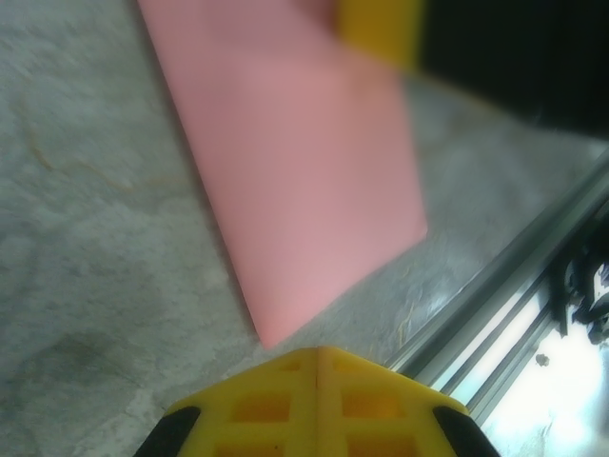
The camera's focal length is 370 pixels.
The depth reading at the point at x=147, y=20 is 9.5 cm.
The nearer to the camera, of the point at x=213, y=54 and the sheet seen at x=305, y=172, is the point at x=213, y=54.
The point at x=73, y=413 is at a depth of 9.7 cm.
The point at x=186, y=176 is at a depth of 10.7 cm.
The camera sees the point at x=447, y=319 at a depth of 20.8 cm.
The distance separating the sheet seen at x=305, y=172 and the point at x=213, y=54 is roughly 4.7 cm.
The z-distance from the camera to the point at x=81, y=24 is 8.7 cm.
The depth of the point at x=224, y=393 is 6.8 cm.
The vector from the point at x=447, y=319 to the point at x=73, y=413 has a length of 17.8 cm.
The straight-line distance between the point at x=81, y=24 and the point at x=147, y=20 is 1.6 cm.
